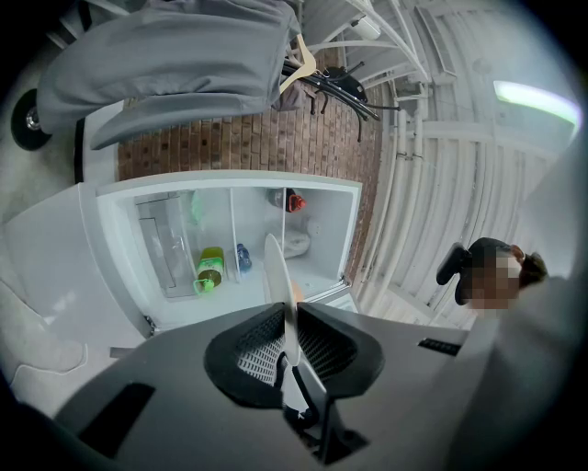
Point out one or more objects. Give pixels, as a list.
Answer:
- plate (274, 268)

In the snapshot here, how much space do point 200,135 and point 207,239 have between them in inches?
23.72

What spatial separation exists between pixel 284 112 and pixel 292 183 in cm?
77.5

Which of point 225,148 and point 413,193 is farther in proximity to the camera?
point 413,193

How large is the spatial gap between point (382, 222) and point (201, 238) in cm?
164.0

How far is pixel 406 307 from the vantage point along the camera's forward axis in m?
1.290

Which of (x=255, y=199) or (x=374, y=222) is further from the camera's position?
(x=374, y=222)

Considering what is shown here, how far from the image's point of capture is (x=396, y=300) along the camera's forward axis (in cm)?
141.4

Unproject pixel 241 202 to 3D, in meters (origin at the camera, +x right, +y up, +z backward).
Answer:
(-0.276, 0.173, -0.720)

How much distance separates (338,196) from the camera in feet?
1.816

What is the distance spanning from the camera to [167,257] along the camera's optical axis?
0.397 meters

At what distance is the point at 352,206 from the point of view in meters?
0.508

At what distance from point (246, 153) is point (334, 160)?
27.48 inches

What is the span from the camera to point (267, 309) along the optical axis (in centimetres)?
9.4

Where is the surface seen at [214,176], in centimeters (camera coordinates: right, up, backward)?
(-17.7, 13.4, -28.0)

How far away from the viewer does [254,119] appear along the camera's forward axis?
0.697 metres

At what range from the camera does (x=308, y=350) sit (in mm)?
88

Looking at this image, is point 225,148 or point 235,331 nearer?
point 235,331
